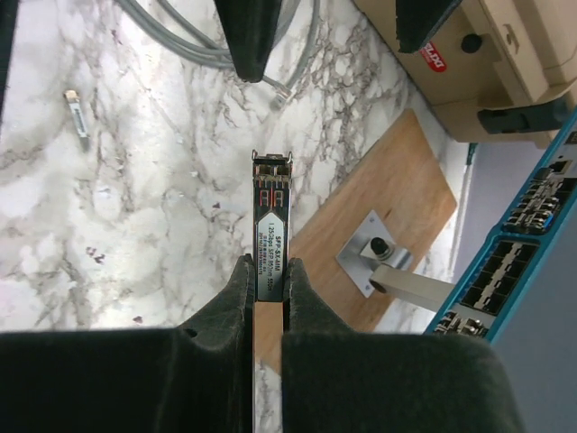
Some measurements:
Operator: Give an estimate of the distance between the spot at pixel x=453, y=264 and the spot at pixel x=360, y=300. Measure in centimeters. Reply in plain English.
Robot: Measured point to point, the spot at pixel x=453, y=264 and the spot at pixel x=360, y=300 are 27 cm apart.
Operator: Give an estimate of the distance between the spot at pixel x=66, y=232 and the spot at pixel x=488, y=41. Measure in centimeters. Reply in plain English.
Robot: Measured point to point, the spot at pixel x=66, y=232 and the spot at pixel x=488, y=41 are 52 cm apart.
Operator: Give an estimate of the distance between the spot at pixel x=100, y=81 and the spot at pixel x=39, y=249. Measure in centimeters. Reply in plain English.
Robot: Measured point to point, the spot at pixel x=100, y=81 and the spot at pixel x=39, y=249 are 17 cm apart.
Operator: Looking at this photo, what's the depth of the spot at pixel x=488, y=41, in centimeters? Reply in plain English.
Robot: In this image, the depth of the spot at pixel x=488, y=41 is roughly 42 cm.
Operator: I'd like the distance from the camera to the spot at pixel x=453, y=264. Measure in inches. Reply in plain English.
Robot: The z-distance from the camera to the spot at pixel x=453, y=264 is 28 in.
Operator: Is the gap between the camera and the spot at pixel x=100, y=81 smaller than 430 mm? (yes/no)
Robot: yes
